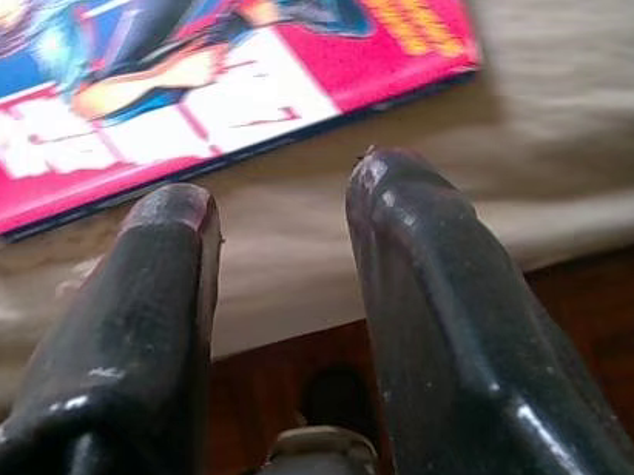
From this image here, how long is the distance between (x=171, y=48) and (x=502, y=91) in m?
0.12

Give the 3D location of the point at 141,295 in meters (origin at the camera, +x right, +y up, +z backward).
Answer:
(-0.018, -0.006, -0.062)

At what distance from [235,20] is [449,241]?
186 mm

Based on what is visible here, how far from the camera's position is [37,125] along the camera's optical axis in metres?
0.24

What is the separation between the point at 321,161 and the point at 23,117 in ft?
0.40

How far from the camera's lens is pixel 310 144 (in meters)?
0.23

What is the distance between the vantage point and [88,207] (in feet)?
0.78

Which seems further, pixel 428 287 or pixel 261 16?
pixel 261 16

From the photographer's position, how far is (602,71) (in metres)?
0.23

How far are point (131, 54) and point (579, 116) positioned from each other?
0.17 meters

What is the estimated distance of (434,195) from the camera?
0.08 metres

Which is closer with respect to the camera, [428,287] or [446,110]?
[428,287]

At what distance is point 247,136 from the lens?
0.750 ft

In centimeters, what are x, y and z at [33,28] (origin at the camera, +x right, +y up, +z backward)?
(-11.4, 8.4, -24.1)

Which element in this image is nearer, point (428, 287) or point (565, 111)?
point (428, 287)

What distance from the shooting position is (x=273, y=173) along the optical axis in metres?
0.23

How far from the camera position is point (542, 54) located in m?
0.23

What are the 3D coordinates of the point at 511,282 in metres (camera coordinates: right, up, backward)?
(0.020, -0.005, -0.066)

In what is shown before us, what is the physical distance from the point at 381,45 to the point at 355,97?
21mm

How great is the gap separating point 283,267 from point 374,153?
14.8 centimetres

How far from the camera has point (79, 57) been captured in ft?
0.78
